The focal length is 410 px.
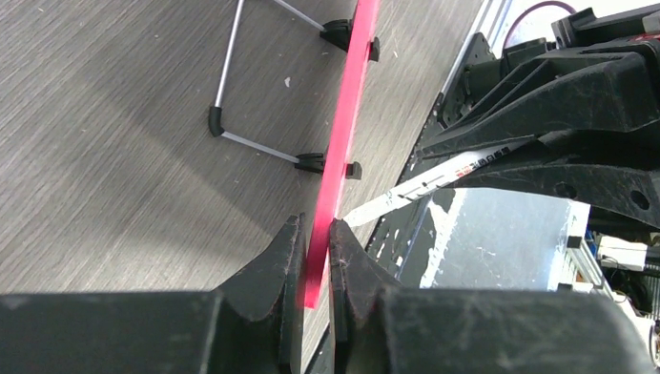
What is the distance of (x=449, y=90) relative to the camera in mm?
603

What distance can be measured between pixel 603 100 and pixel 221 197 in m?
0.293

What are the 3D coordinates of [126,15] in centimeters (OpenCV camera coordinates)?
(-15.8, -13.3, 31.0)

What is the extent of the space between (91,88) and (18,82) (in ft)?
0.142

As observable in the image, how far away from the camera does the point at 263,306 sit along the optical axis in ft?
0.229

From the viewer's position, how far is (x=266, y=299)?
0.245 ft

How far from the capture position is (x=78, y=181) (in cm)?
28.6

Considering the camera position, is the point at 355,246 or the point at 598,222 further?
the point at 598,222

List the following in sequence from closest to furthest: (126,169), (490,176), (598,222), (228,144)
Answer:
(490,176)
(126,169)
(228,144)
(598,222)

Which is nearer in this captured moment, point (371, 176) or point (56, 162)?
point (56, 162)

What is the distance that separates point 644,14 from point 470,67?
499 millimetres

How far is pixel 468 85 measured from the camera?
619 millimetres

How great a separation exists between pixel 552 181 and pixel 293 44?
31.0cm

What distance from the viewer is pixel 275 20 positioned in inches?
15.90

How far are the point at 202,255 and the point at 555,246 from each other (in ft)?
2.457

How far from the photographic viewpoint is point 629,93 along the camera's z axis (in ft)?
0.426

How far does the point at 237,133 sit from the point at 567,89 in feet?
0.922

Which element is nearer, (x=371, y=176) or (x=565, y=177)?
(x=565, y=177)

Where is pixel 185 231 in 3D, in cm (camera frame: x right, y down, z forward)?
(-11.9, 3.6, 33.7)

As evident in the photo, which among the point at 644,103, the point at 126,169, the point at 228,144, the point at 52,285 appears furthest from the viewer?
the point at 228,144

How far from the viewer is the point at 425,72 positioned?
1.875 ft

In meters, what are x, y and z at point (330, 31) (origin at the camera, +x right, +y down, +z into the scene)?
(0.000, -0.166, 0.434)

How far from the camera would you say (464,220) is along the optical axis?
0.615 m
